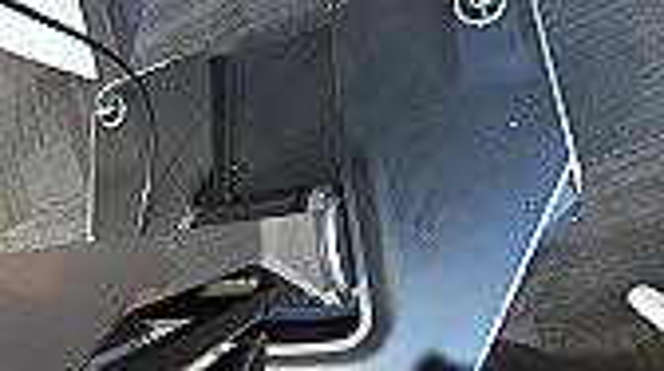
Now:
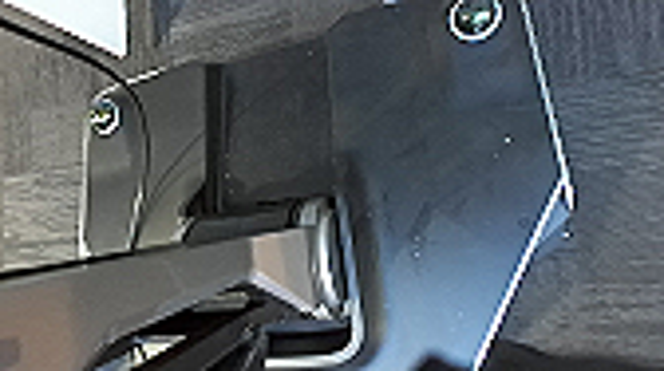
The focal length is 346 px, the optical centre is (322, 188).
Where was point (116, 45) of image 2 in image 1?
[85, 69]
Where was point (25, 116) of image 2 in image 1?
[16, 167]
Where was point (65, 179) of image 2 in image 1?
[65, 215]
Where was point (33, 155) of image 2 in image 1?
[31, 201]
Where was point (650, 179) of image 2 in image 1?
[613, 45]
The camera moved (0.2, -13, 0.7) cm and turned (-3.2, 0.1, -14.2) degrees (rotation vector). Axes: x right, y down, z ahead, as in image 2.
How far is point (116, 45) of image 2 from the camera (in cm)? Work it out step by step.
In image 1: (85, 69)
Lens distortion: small
Without the rotation = (85, 69) rotated by (3.2, -0.1, 14.2) degrees = (118, -10)
Shift in y = -10 - 45 = -55 px
Pixels from centre = -10 - 188 = -198 px
Depth = (focal length × move down - pixels from centre × move ahead) / shift = (346 × (-13) - (-198) × 0.7) / (-55) = (-4498 - (-138.6)) / (-55) = -4359.4 / (-55) = 79.3 cm
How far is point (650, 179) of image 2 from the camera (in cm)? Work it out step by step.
In image 1: (613, 45)
Lens distortion: small
Without the rotation = (613, 45) rotated by (3.2, -0.1, 14.2) degrees = (646, 100)
Shift in y = 100 - 179 = -79 px
Pixels from centre = 100 - 188 = -88 px
Depth = (focal length × move down - pixels from centre × move ahead) / shift = (346 × (-13) - (-88) × 0.7) / (-79) = (-4498 - (-61.6)) / (-79) = -4436.4 / (-79) = 56.2 cm
